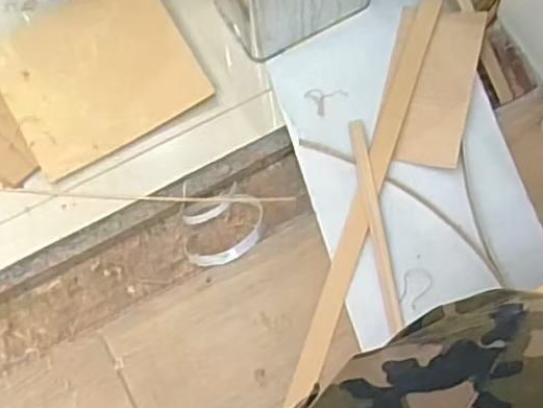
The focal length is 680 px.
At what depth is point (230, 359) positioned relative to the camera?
66.2cm

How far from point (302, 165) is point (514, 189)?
22.3cm

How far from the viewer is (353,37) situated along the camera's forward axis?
2.497 feet

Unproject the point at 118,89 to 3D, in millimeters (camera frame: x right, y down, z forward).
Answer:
(-161, -122, 749)

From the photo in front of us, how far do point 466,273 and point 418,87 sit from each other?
0.210 meters

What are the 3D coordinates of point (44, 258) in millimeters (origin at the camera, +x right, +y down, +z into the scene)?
(-236, 58, 733)

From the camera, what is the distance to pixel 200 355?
0.667 meters

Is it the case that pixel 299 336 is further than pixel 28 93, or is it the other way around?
pixel 28 93

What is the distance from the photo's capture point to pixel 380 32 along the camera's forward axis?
0.756m

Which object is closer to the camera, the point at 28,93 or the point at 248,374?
the point at 248,374

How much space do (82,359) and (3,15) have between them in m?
0.403

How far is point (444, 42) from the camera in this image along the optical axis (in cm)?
73.8

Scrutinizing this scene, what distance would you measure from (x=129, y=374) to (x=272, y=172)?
0.883 feet

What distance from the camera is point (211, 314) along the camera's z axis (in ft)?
2.227

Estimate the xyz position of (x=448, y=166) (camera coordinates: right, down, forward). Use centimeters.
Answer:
(18.7, -3.9, 69.9)

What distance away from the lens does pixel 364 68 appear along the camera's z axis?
74.7cm

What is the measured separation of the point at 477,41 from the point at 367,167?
0.618ft

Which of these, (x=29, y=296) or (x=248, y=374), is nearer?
(x=248, y=374)

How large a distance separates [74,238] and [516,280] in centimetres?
46.0

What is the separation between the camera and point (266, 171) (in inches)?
30.75

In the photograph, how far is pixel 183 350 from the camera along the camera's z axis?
67.1 cm
